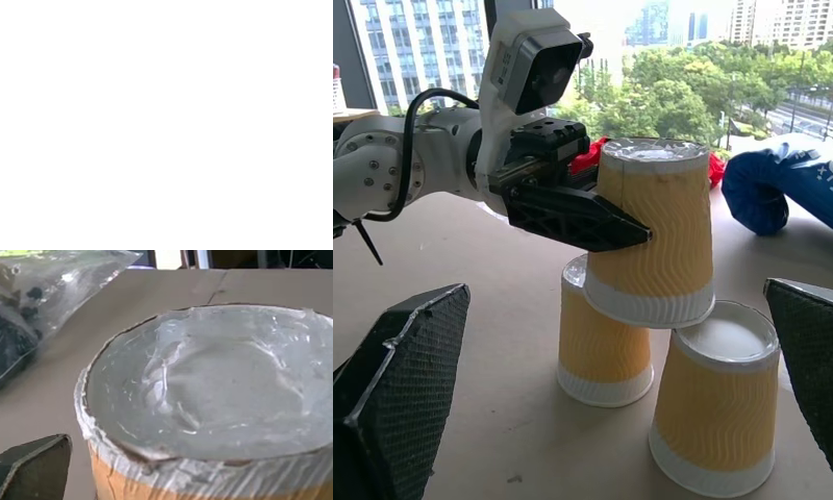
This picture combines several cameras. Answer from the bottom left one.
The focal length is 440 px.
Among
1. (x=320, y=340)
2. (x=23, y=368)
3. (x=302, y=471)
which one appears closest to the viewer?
(x=302, y=471)

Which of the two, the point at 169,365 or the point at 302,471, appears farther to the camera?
the point at 169,365

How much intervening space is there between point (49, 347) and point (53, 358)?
0.085 feet

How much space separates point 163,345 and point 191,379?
14 mm

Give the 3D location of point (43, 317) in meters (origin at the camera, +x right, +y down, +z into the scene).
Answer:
(-0.134, -0.061, 0.485)

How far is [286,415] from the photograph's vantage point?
0.066m

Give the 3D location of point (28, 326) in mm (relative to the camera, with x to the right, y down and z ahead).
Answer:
(-140, -48, 452)

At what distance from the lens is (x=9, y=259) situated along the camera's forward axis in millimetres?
534

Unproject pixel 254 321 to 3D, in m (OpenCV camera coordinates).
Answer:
(0.019, -0.011, 0.093)

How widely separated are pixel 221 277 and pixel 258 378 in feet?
1.840

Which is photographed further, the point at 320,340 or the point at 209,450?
the point at 320,340

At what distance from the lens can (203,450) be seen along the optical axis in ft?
0.197

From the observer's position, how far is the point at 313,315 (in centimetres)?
9.0

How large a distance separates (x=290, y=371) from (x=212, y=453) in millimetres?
27

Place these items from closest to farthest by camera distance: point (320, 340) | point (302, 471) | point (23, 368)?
point (302, 471)
point (320, 340)
point (23, 368)

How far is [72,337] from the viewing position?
48.7cm

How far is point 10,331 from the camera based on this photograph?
0.431m

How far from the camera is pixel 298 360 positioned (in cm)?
8.0

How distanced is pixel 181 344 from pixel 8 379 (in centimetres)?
35.7

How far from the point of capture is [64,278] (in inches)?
21.52

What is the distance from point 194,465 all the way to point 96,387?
0.091ft

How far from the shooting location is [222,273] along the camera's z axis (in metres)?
0.632
